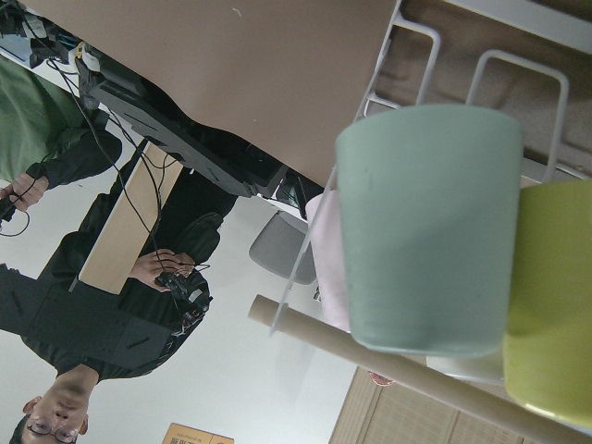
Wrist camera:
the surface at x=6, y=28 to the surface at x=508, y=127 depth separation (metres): 0.47
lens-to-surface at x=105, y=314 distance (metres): 1.00
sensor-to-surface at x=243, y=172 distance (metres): 0.57
